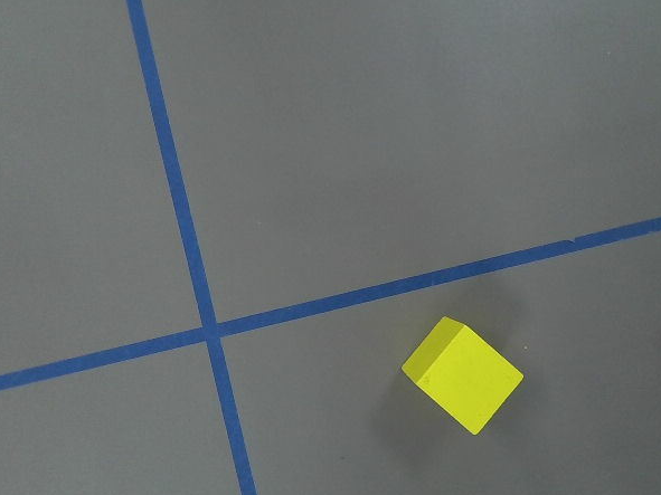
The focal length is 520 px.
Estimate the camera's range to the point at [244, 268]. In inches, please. Approximately 14 inches.
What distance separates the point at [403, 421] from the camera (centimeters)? Looks like 37 centimeters.
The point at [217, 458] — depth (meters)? It's 0.36 meters away.
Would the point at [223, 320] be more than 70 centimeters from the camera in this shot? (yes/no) no
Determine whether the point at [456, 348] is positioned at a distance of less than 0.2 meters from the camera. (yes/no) no
